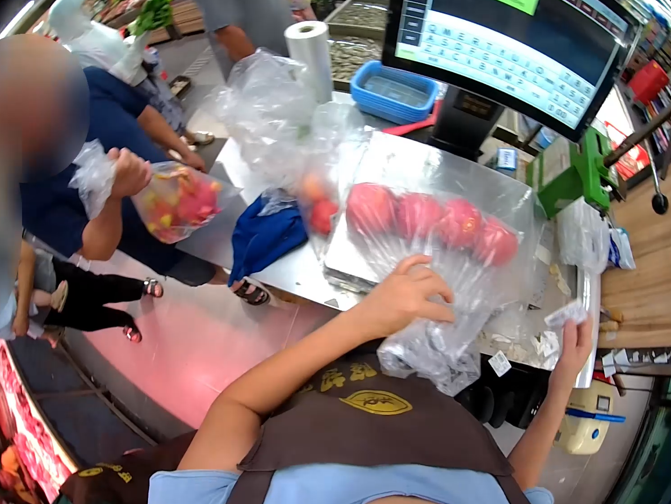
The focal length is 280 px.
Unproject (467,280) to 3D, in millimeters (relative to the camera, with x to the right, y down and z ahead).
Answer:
(183, 38, 352)

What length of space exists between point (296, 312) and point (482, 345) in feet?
3.286

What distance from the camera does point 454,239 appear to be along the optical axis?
0.364 metres

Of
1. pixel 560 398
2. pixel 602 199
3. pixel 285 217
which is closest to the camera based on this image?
pixel 560 398

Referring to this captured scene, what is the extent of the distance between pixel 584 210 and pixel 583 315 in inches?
20.30

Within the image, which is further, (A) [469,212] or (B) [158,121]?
(B) [158,121]

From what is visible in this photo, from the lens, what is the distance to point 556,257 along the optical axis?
55.6 centimetres

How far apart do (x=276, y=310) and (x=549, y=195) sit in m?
1.273

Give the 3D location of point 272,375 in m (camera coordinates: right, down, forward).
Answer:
(-0.078, 0.148, 0.307)

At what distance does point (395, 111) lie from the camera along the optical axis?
0.630m

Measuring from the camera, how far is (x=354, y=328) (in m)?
0.330

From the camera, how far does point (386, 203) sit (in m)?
0.386

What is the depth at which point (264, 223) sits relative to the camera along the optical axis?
2.004 ft

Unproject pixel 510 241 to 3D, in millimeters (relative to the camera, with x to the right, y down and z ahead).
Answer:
(270, -19, 366)

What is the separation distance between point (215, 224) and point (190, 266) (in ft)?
0.741

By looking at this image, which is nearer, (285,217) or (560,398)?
(560,398)

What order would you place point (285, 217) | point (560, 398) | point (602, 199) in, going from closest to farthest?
point (560, 398)
point (602, 199)
point (285, 217)

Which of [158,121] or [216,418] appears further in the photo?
[158,121]

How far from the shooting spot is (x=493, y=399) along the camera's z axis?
2.763 feet

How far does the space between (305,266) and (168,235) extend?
311 mm

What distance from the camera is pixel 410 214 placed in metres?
0.377

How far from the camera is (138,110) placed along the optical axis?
1.701ft

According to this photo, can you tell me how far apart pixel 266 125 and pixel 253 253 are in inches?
10.61
